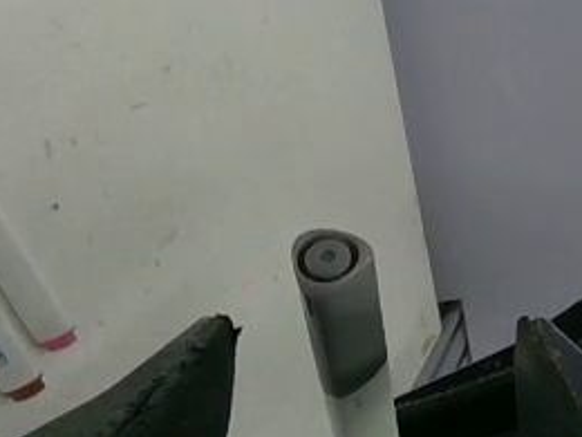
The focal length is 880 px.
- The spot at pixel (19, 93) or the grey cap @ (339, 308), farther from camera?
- My answer is the spot at pixel (19, 93).
